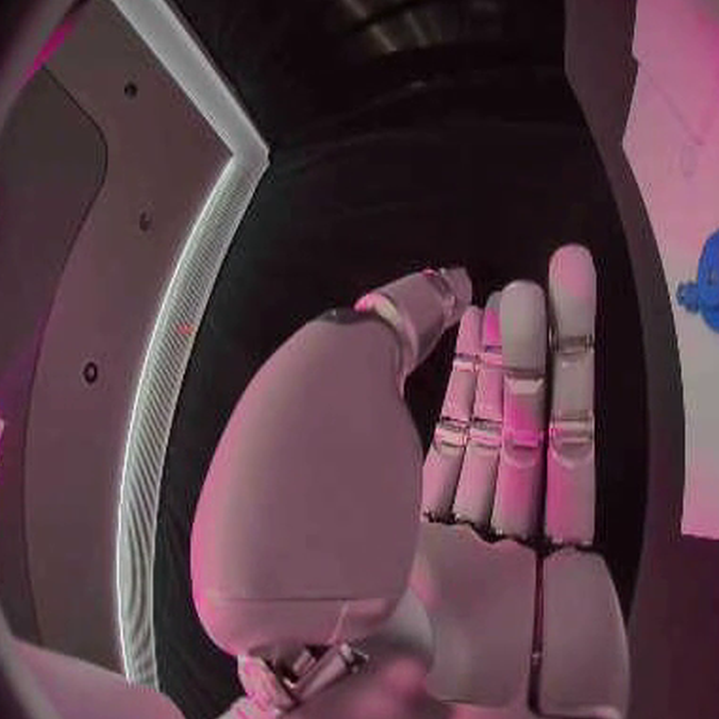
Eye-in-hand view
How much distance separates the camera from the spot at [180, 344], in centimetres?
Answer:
143.6
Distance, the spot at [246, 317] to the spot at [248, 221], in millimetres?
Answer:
606
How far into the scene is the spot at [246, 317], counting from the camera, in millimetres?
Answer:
1139
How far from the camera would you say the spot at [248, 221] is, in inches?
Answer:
56.0
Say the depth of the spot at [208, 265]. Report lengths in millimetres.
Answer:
1455
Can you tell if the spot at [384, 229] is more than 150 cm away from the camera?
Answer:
No
